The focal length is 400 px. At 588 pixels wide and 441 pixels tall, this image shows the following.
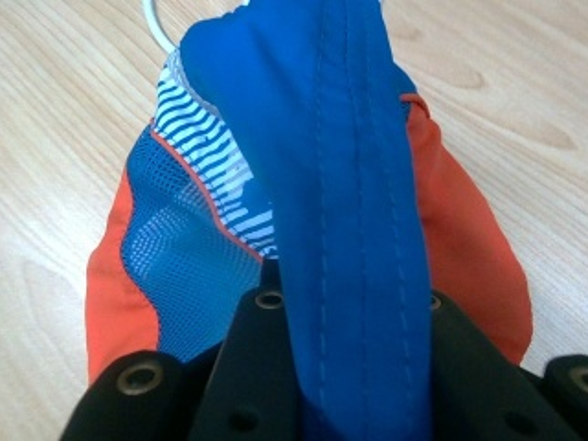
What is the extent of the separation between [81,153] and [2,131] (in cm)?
5.1

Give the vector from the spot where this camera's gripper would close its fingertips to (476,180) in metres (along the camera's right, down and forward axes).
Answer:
(0.082, -0.028, 0.081)

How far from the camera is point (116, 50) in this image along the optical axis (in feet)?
0.737

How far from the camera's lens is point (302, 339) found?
67mm

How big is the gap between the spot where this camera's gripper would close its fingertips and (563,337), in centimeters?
13.2

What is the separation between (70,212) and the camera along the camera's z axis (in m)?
0.200

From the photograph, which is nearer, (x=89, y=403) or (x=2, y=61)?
(x=89, y=403)

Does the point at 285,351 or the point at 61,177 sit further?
the point at 61,177

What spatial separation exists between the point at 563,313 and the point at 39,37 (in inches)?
12.26

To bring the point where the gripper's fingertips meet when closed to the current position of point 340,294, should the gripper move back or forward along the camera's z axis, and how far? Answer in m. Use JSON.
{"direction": "back", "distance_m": 0.043}

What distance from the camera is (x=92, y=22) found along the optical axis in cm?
23.1

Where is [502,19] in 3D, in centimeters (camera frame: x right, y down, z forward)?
(11.2, -10.8, 21.6)

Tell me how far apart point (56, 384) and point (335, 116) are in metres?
0.180

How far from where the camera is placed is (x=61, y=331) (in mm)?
184

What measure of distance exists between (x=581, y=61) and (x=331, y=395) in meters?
0.229

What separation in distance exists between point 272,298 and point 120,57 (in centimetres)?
20.0

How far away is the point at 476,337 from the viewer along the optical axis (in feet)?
0.230

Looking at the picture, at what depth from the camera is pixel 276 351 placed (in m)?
0.066

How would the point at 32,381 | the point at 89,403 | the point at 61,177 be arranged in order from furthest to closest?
the point at 61,177
the point at 32,381
the point at 89,403

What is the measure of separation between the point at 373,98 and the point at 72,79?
0.203 meters

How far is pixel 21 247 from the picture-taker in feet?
0.645

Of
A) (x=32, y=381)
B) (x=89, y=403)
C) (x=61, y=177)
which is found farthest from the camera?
(x=61, y=177)

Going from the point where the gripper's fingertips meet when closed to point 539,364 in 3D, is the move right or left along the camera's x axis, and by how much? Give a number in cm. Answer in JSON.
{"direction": "right", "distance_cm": 9.8}

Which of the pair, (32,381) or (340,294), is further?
(32,381)

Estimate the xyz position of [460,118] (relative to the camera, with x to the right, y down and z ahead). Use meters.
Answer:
(0.084, -0.051, 0.202)

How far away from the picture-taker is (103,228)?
197mm

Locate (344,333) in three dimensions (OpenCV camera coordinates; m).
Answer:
(0.008, 0.019, 0.067)
